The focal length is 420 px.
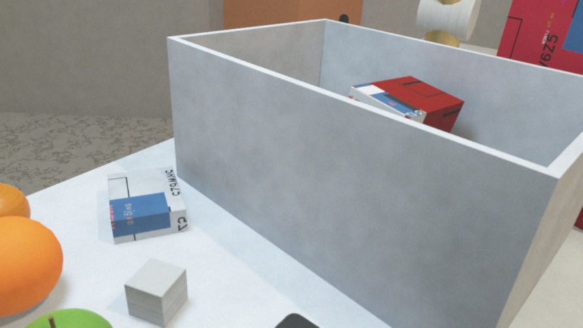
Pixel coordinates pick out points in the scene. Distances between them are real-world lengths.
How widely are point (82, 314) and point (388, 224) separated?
213 mm

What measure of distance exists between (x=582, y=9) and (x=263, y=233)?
0.406m

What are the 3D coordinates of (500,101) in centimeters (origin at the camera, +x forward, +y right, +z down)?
(46.9, 23.3, -7.0)

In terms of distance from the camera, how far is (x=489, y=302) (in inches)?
10.62

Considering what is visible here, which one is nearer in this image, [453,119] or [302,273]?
[302,273]

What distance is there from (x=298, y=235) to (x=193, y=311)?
0.112 m

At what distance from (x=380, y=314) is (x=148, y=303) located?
0.601 feet

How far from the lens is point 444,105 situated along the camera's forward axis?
1.457ft

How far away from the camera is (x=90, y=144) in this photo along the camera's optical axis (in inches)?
98.86

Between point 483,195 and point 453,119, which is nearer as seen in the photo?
point 483,195

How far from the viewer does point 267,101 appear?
1.187 feet

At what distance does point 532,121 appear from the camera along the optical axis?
453 millimetres

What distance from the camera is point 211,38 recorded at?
47.6 cm

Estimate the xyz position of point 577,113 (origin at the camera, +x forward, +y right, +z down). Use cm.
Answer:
(42.1, 28.7, -5.1)

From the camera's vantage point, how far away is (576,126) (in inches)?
16.74

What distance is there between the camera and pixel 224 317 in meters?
0.338

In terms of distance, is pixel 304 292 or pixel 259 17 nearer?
pixel 304 292

